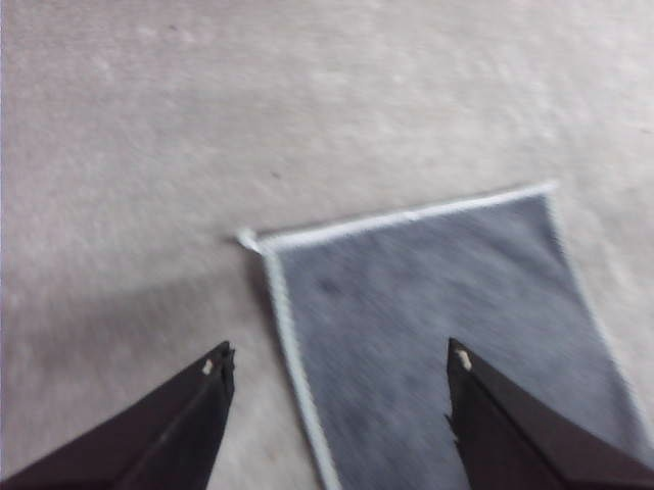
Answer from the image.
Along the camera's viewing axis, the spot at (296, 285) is 0.219 m out.
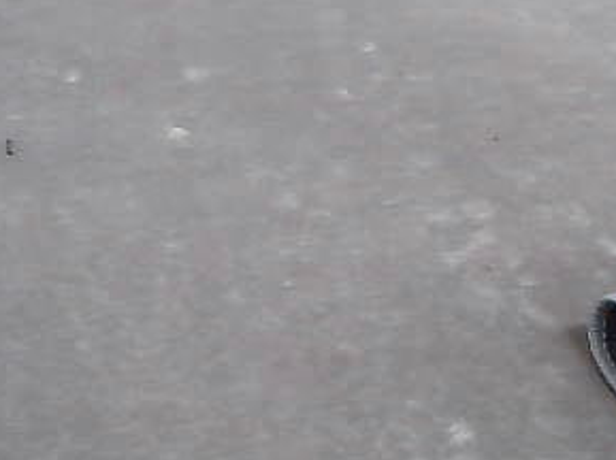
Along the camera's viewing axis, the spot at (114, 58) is 0.555 m out.
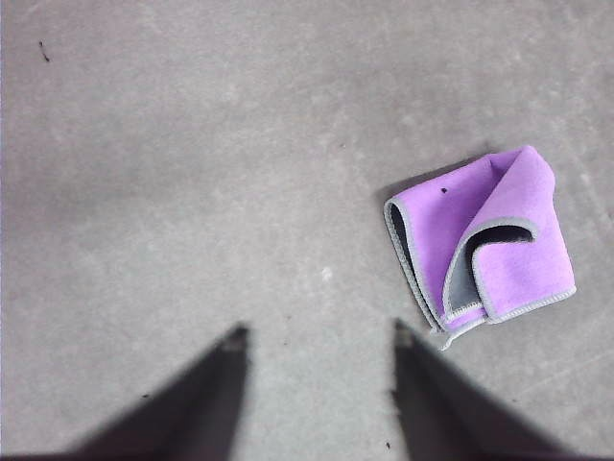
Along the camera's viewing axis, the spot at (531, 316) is 0.374 m out.
